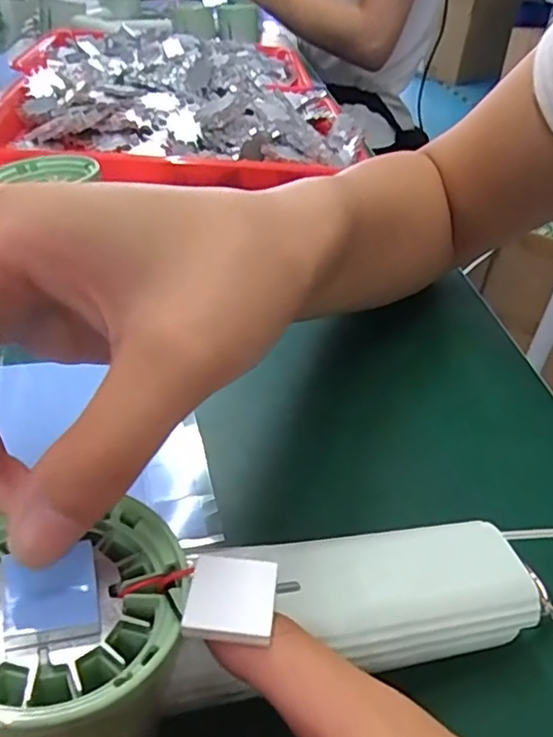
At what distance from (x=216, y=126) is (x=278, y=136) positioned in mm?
54

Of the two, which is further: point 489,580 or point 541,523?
point 541,523

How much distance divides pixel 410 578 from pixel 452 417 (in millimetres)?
129

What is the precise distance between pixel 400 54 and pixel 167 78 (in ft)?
1.986

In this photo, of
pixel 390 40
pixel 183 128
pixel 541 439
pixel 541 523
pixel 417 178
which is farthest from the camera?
pixel 390 40

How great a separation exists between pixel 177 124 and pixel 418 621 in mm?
464

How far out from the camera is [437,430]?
0.291 metres

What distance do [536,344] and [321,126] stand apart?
0.707 metres

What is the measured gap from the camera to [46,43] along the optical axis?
29.75 inches

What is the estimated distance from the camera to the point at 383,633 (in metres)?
0.168

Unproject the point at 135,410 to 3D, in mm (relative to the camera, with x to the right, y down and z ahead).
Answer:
(-31, 9, 132)

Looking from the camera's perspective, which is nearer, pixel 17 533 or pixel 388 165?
pixel 17 533

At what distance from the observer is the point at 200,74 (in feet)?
1.868

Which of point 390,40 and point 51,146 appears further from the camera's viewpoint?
point 390,40

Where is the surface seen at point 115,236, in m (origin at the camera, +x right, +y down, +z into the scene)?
(-0.037, -0.030, 0.138)

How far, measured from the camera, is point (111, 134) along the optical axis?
21.14 inches

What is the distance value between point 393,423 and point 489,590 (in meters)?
0.115

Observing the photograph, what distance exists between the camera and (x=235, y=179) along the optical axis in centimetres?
47.9

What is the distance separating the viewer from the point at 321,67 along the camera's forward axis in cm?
104.7

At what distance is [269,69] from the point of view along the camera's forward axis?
2.370ft

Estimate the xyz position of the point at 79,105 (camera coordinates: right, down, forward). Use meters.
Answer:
(-0.172, -0.230, 0.533)

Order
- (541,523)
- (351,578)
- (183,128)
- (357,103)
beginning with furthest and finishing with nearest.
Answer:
(357,103) > (183,128) > (541,523) > (351,578)

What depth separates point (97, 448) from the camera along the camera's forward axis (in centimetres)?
12.9
